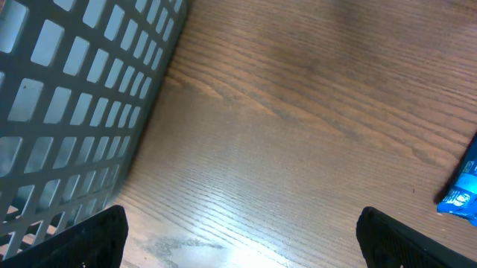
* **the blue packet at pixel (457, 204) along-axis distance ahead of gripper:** 13.5 centimetres.
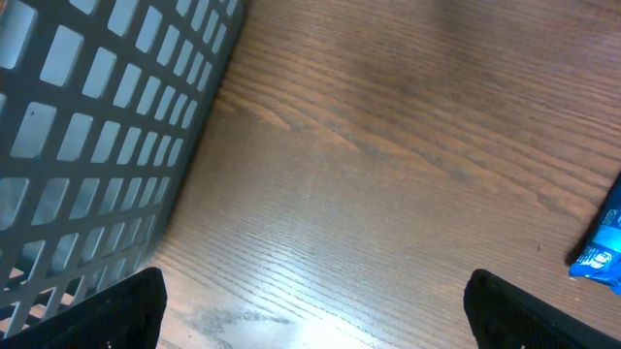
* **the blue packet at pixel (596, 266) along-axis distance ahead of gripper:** 13.4 centimetres.
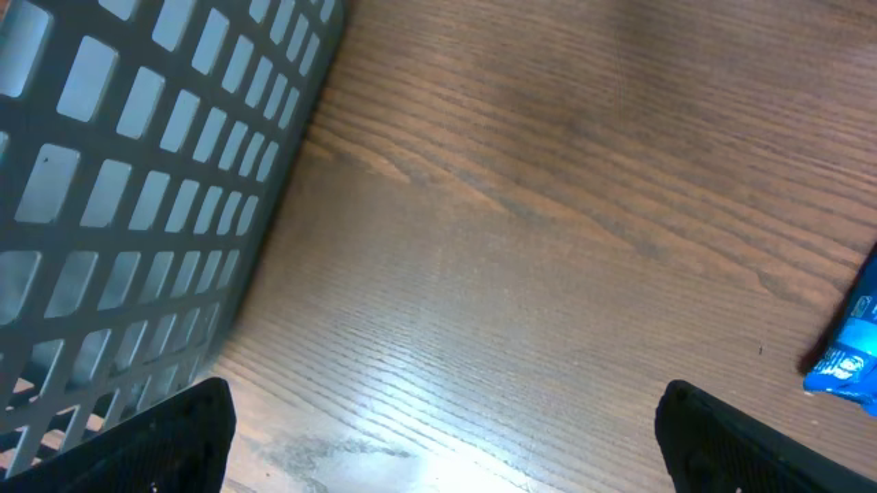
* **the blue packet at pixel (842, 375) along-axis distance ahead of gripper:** 13.5 centimetres.
